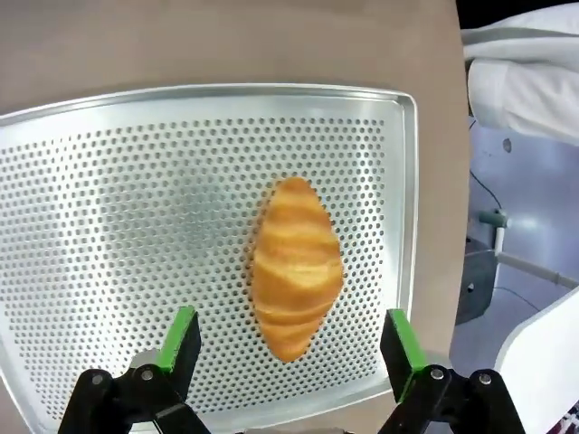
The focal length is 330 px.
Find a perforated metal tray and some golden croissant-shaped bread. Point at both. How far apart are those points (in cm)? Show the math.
Perforated metal tray: pixel (133, 192), depth ≈ 22.0 cm
Golden croissant-shaped bread: pixel (296, 282), depth ≈ 21.7 cm
Gap across the image ≈ 13.4 cm
Depth gap = 22.0 − 21.7 = 0.3 cm
Distance = √(gap across the image² + depth gap²) = √(13.4² + 0.3²) = 13.4 cm
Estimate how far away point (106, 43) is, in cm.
19.3
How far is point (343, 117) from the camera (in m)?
0.257
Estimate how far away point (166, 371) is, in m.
0.094
